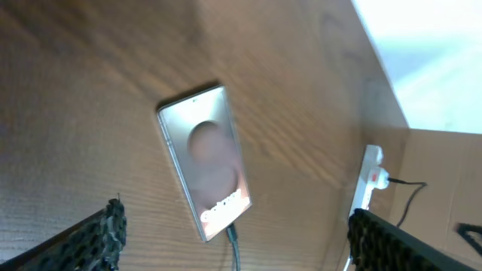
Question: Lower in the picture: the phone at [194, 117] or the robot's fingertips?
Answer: The robot's fingertips.

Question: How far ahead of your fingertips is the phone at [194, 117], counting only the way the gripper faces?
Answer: 5.9 inches.

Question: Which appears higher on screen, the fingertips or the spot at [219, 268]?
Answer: The fingertips.

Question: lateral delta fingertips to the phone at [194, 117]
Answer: Left: 1.8 inches.

